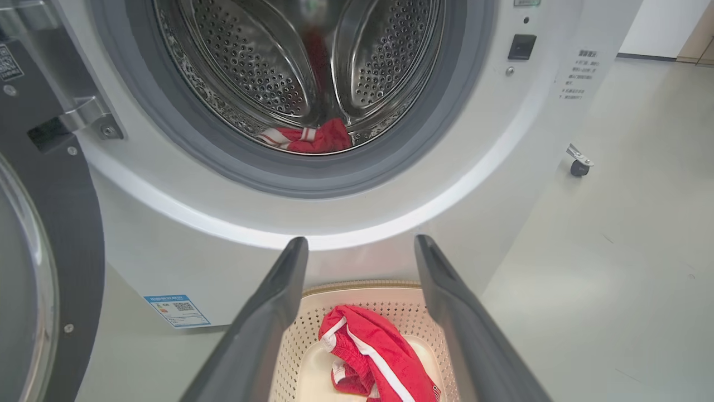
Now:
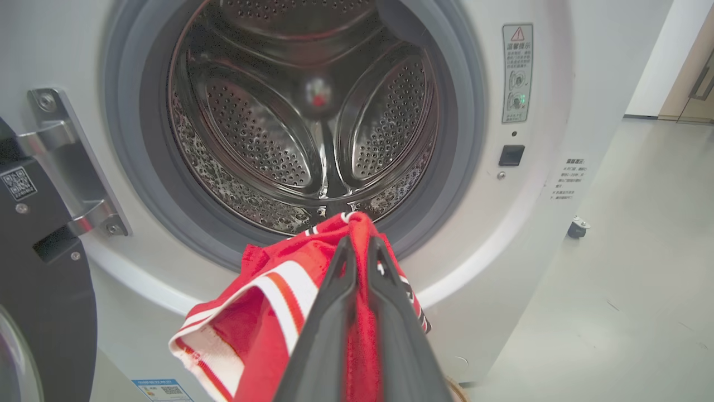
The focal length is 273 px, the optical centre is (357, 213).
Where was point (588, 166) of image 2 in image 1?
[601, 61]
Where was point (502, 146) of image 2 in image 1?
[513, 35]
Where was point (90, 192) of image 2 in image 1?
[80, 89]
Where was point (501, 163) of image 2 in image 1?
[510, 56]
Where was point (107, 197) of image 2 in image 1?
[98, 94]
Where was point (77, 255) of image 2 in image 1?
[74, 151]
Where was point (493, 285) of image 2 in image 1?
[493, 198]
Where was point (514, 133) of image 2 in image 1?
[526, 19]
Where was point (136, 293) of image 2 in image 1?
[139, 205]
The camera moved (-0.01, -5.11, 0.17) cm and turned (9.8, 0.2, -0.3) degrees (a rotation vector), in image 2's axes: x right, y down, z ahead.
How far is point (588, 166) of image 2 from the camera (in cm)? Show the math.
Match in image 1: (601, 61)
Lens distortion: too large to triangulate
Estimated depth ~ 25.7 cm
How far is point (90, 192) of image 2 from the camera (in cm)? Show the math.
Match in image 1: (80, 89)
Lens distortion: too large to triangulate
Estimated depth ~ 22.7 cm
